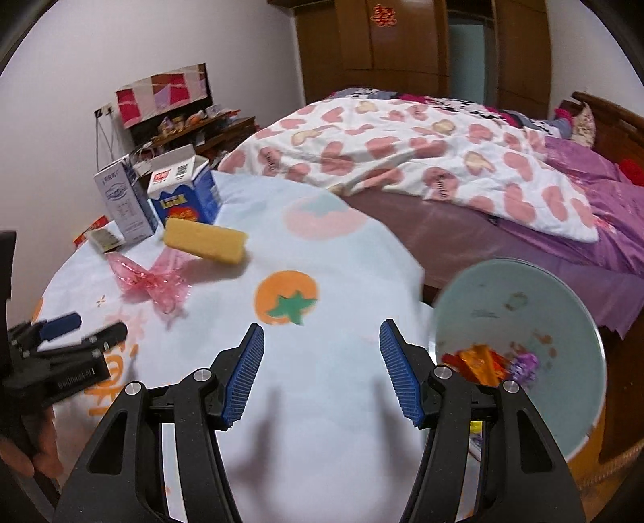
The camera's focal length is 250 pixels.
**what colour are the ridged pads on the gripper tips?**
blue

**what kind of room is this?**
it's a bedroom with a bed and wooden cabinets along the back.

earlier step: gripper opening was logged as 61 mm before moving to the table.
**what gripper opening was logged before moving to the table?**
the gripper opening was logged as 61 mm.

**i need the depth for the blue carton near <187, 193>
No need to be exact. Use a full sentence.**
The blue carton near <187, 193> is at a depth of 27cm.

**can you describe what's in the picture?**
a black gripper with blue ridged fingertips reaches over a white-covered table holding boxes, a yellow block and a crumpled pink thing, with a bin of wrappers and a bed nearby.

